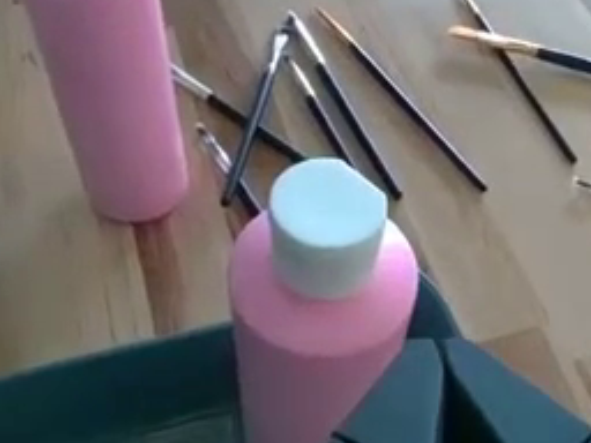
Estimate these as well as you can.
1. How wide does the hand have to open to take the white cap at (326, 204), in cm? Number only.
2.5
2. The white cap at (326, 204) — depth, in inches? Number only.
6.7
